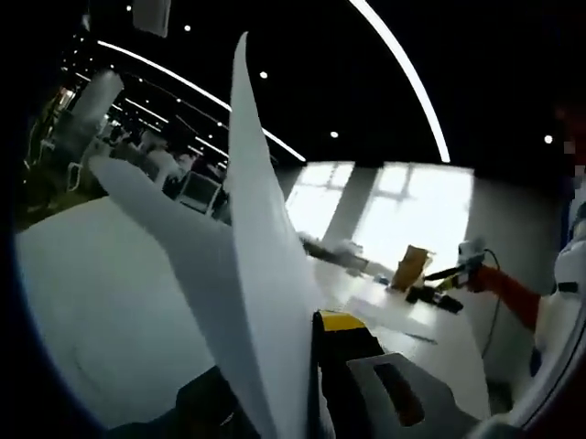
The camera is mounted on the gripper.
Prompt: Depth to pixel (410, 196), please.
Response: Its depth is about 2.756 metres.

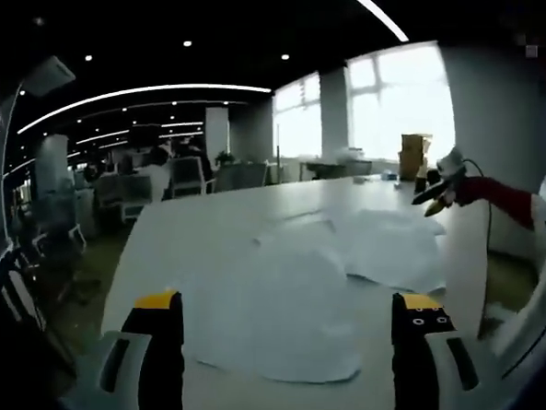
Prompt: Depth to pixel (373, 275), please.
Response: Its depth is about 0.288 metres.

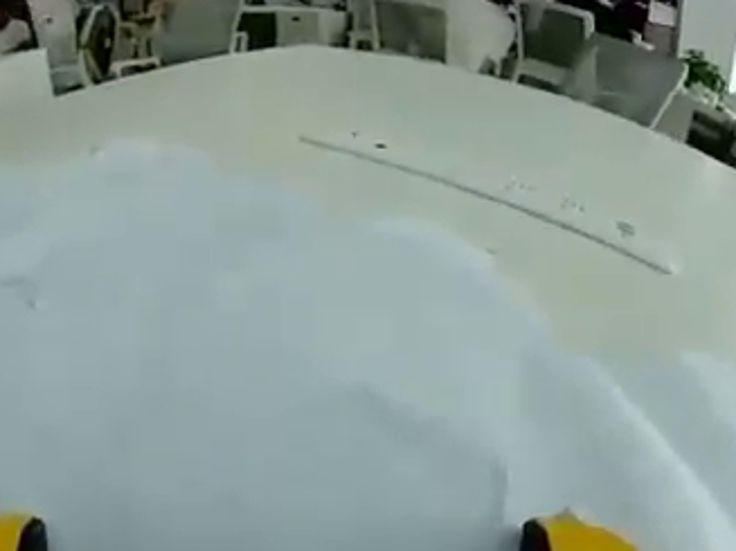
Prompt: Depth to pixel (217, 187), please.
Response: Its depth is about 0.284 metres.

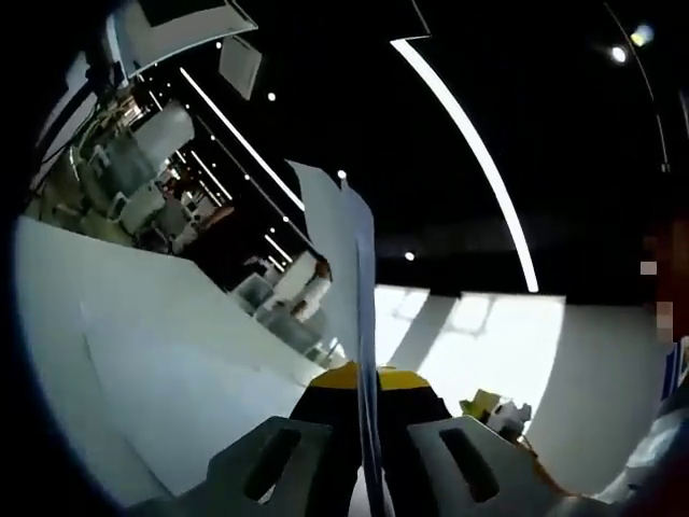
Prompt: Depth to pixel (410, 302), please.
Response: Its depth is about 4.163 metres.

